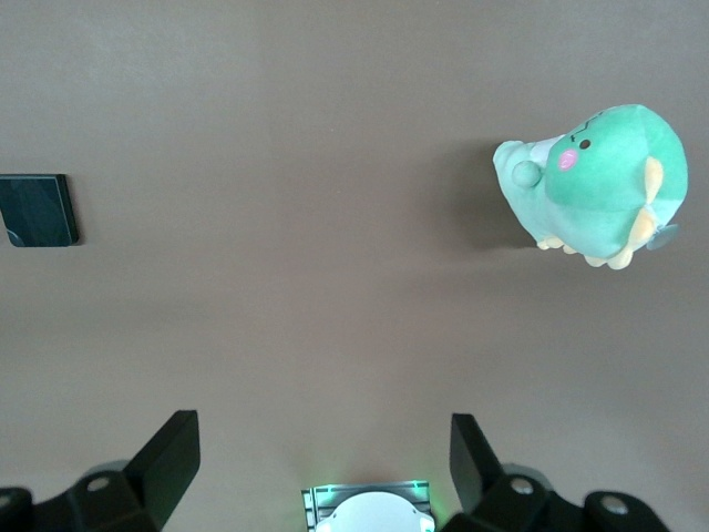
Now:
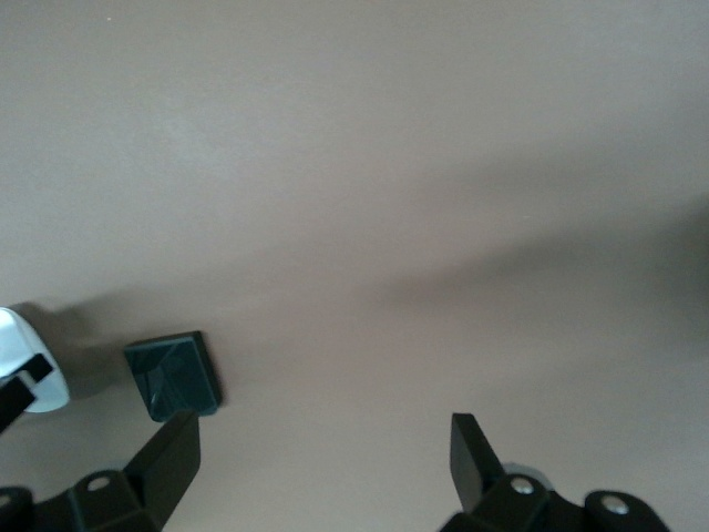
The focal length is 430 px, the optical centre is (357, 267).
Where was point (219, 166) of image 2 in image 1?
[93, 35]
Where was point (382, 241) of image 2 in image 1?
[222, 125]
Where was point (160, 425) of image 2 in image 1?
[20, 253]
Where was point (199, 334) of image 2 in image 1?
[63, 177]
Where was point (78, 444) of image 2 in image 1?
out of view
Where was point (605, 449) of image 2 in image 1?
[375, 322]
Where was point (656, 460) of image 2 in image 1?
[410, 336]
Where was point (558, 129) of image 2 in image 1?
[361, 63]
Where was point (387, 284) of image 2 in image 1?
[222, 161]
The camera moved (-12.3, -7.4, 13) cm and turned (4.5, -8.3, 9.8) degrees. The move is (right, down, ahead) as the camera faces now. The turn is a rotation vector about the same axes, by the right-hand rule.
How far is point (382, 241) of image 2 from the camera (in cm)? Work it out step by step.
Match in image 1: (222, 125)
Lens distortion: small
With the camera's turn undone = (222, 125) rotated by (-4.5, 8.3, -9.8) degrees = (272, 184)
Disparity in x = 272 - 382 = -110 px
Pixels from centre = 272 - 357 = -85 px
Depth = (focal length · move right - pixels from centre · move ahead) / disparity = (430 · (-12.3) - (-85) · 13) / (-110) = (-5289 - (-1105)) / (-110) = -4184 / (-110) = 38.0 cm
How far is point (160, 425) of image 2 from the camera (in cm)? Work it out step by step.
Match in image 1: (20, 253)
Lens distortion: small
With the camera's turn undone = (20, 253) rotated by (-4.5, 8.3, -9.8) degrees = (114, 334)
Disparity in y = 334 - 425 = -91 px
Pixels from centre = 334 - 267 = 67 px
Depth = (focal length · move down - pixels from centre · move ahead) / disparity = (430 · (-7.4) - 67 · 13) / (-91) = (-3182 - 871) / (-91) = -4053 / (-91) = 44.5 cm
